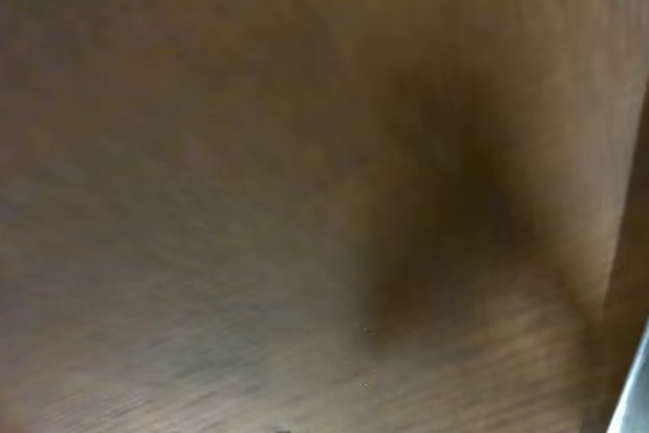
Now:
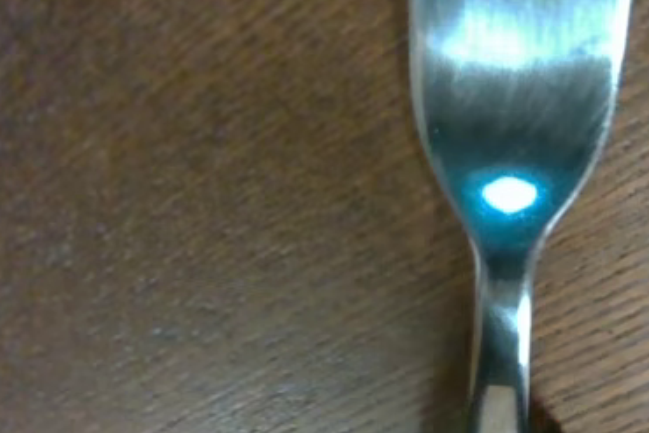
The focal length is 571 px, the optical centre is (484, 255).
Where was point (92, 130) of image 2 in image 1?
out of view
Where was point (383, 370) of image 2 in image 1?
[571, 207]
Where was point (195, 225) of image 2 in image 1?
[412, 35]
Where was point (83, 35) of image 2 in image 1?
out of view
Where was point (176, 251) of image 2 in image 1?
[385, 63]
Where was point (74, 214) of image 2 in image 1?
[287, 16]
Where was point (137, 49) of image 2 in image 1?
out of view
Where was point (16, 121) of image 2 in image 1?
out of view
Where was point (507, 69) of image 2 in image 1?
out of view
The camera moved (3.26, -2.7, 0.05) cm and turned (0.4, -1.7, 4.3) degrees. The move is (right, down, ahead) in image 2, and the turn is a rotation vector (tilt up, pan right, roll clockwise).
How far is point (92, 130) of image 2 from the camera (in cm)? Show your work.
Match in image 1: out of view, so can't triangulate
Depth by eye ~ 8.1 cm
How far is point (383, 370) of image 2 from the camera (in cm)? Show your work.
Match in image 1: (571, 207)
Lens distortion: small
With the camera's turn undone = (571, 207) rotated by (-0.4, 1.7, -4.3) degrees = (585, 204)
Parallax in x = 585 - 383 = 202 px
Pixels from centre = 585 - 484 = 101 px
Depth = (focal length * move right - pixels from centre * move ahead) / parallax = (571 * 3.26 - 101 * 0.05) / 202 = (1861.46 - 5.05) / 202 = 1856.41 / 202 = 9.2 cm
